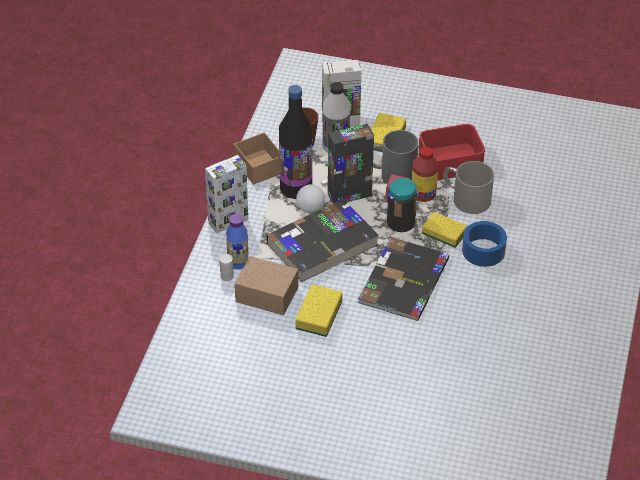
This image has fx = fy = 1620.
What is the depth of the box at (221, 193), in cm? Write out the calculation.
True size ≈ 9.1 cm
Endpoints: (207, 195), (246, 192)
Size in the image = √((246 - 207)² + (195 - 192)²) = 39 px
Depth = focal length · true size / size in the image = 1620 · 9.1 / 39 = 378.0 cm
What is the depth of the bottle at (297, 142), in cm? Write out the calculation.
True size ≈ 7.2 cm
Endpoints: (279, 142), (311, 142)
Size in the image = 311 - 279 = 32 px
Depth = focal length · true size / size in the image = 1620 · 7.2 / 32 = 364.5 cm
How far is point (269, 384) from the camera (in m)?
3.380
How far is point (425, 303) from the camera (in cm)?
352.6
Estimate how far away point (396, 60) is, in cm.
541.7
